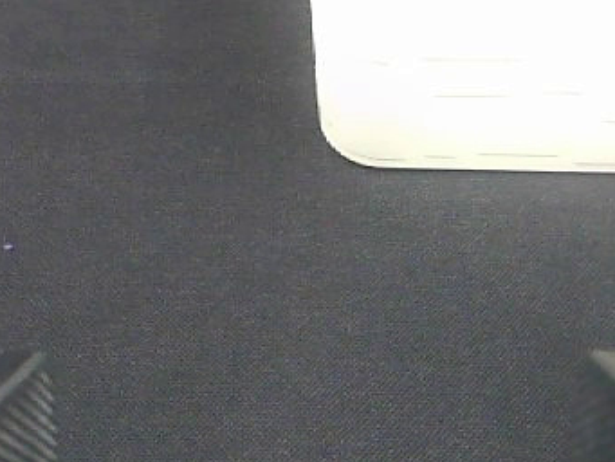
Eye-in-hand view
is the surface at (202,0) more distant from the lens than the surface at (545,383)
Yes or no?
yes
Check: the surface at (204,365) nearer than 180 mm to camera? Yes or no?
no
Give me the depth of the surface at (498,257).
422 mm
the depth at the surface at (152,107)?
477 mm
Please report the distance between the lens and the surface at (511,387).
384 mm
Compute the depth of the surface at (85,394) in camera coordinates.
383 mm
What's the 3D distance the surface at (545,383) to the surface at (204,365)?
144 mm
